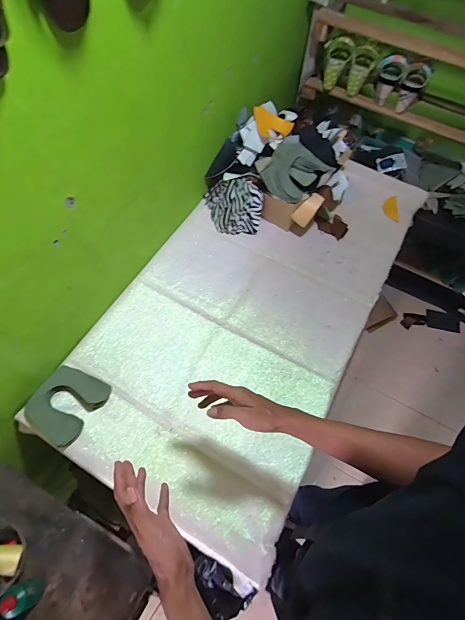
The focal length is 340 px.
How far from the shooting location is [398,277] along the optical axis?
5.826ft

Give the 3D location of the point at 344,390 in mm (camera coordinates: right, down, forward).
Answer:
(527, 377, 1598)

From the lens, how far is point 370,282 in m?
0.963

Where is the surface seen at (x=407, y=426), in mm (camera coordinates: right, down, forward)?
(786, 523, 1526)

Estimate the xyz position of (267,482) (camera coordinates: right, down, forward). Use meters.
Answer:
(0.074, 0.368, 0.723)

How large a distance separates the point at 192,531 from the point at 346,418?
1097 mm

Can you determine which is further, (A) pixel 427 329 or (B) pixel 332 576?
(A) pixel 427 329

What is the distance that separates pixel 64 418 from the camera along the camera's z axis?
729mm

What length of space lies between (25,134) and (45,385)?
0.522 m

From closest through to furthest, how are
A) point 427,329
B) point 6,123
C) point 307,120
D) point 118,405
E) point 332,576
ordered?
point 332,576 → point 6,123 → point 118,405 → point 307,120 → point 427,329

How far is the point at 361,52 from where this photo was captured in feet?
3.701

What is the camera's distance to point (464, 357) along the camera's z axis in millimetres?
1644

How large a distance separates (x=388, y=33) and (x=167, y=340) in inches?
47.82

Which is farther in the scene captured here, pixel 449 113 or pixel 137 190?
pixel 449 113

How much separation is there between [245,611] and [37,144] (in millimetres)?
1455

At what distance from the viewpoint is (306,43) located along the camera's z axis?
1.147m

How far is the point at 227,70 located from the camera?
2.851 feet

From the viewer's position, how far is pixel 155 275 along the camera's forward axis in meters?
0.934

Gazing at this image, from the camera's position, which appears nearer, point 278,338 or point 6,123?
point 6,123

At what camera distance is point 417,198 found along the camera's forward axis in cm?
110.0

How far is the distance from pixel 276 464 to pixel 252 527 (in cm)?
13.0

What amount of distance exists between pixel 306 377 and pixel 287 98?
1.058 meters

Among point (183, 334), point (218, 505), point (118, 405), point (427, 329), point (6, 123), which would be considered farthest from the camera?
point (427, 329)
